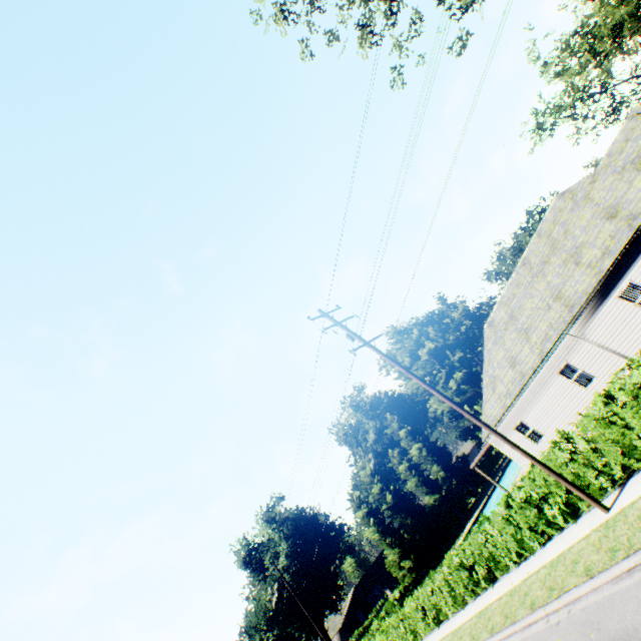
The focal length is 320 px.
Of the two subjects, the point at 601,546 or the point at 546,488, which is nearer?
the point at 601,546

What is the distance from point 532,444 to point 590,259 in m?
11.7

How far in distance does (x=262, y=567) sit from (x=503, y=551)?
1860 inches

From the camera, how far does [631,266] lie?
574 inches

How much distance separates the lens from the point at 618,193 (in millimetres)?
15156

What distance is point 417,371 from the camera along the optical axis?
52.8 metres

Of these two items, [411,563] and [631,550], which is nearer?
[631,550]

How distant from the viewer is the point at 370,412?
61812 millimetres

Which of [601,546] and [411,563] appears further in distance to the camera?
[411,563]

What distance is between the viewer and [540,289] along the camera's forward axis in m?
19.4

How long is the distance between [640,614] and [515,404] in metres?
15.8

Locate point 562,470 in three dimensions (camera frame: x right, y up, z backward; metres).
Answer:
(7.85, -4.86, -10.40)

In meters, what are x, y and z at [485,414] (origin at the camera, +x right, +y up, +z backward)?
(11.71, -6.66, -22.78)

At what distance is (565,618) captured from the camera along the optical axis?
7883 millimetres

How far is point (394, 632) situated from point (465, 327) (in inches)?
1683

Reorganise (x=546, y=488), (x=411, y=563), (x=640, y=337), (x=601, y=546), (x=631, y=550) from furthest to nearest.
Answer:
1. (x=411, y=563)
2. (x=640, y=337)
3. (x=546, y=488)
4. (x=601, y=546)
5. (x=631, y=550)

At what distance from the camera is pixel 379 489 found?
4294 cm

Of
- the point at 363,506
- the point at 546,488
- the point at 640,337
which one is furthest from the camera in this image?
the point at 363,506

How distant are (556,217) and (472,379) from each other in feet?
114

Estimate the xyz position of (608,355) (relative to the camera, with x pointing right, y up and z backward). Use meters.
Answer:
(14.52, -1.74, -16.16)

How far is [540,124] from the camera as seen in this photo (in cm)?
4203

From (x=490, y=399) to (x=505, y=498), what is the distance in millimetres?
10689

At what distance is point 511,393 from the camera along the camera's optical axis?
2031 centimetres
